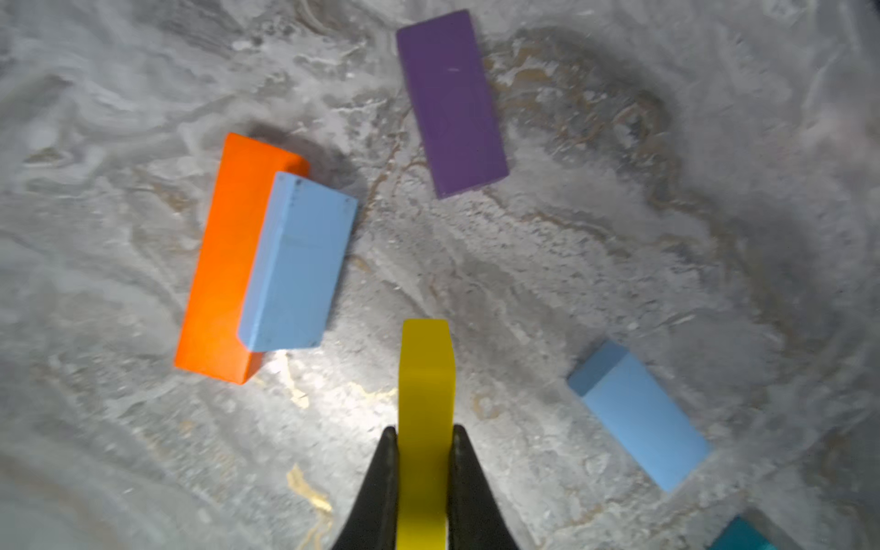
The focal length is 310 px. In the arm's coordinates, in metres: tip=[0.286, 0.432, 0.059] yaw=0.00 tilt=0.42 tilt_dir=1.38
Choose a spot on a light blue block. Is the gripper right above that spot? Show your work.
Light blue block: at (298, 266)
Spot straight below the gripper: (430, 445)
Error right in the image ≈ -0.048 m
Error up in the image ≈ 0.051 m
Image right, in the arm's axes = (cos(yaw), sin(yaw)) = (cos(0.00), sin(0.00)) = (1.000, 0.000)
Image up, in the arm's axes = (-sin(yaw), cos(yaw)) = (0.000, 1.000)
Move = error right × image right + error up × image up = -0.048 × (1.000, 0.000) + 0.051 × (0.000, 1.000) = (-0.048, 0.051) m
Target = tip + move = (0.286, 0.432) + (-0.048, 0.051) = (0.238, 0.483) m
Distance to move = √((-0.048)² + 0.051²) = 0.070 m
Lined up (within 0.02 m)? 0.070 ≥ 0.02, so no
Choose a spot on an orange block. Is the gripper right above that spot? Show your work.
Orange block: at (223, 266)
Spot straight below the gripper: (430, 445)
Error right in the image ≈ -0.078 m
Error up in the image ≈ 0.050 m
Image right, in the arm's axes = (cos(yaw), sin(yaw)) = (cos(0.00), sin(0.00)) = (1.000, 0.000)
Image up, in the arm's axes = (-sin(yaw), cos(yaw)) = (0.000, 1.000)
Move = error right × image right + error up × image up = -0.078 × (1.000, 0.000) + 0.050 × (0.000, 1.000) = (-0.078, 0.050) m
Target = tip + move = (0.286, 0.432) + (-0.078, 0.050) = (0.208, 0.482) m
Distance to move = √((-0.078)² + 0.050²) = 0.093 m
Lined up (within 0.02 m)? 0.093 ≥ 0.02, so no
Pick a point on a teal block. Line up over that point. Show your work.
Teal block: at (742, 535)
Spot straight below the gripper: (430, 445)
Error right in the image ≈ 0.161 m
Error up in the image ≈ -0.073 m
Image right, in the arm's axes = (cos(yaw), sin(yaw)) = (cos(0.00), sin(0.00)) = (1.000, 0.000)
Image up, in the arm's axes = (-sin(yaw), cos(yaw)) = (0.000, 1.000)
Move = error right × image right + error up × image up = 0.161 × (1.000, 0.000) + (-0.073) × (0.000, 1.000) = (0.161, -0.073) m
Target = tip + move = (0.286, 0.432) + (0.161, -0.073) = (0.447, 0.359) m
Distance to move = √(0.161² + (-0.073)²) = 0.177 m
Lined up already (within 0.02 m)? 0.177 ≥ 0.02, so no
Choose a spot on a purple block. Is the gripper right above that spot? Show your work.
Purple block: at (452, 104)
Spot straight below the gripper: (430, 445)
Error right in the image ≈ 0.010 m
Error up in the image ≈ 0.110 m
Image right, in the arm's axes = (cos(yaw), sin(yaw)) = (cos(0.00), sin(0.00)) = (1.000, 0.000)
Image up, in the arm's axes = (-sin(yaw), cos(yaw)) = (0.000, 1.000)
Move = error right × image right + error up × image up = 0.010 × (1.000, 0.000) + 0.110 × (0.000, 1.000) = (0.010, 0.110) m
Target = tip + move = (0.286, 0.432) + (0.010, 0.110) = (0.296, 0.542) m
Distance to move = √(0.010² + 0.110²) = 0.110 m
Lined up (within 0.02 m)? 0.110 ≥ 0.02, so no
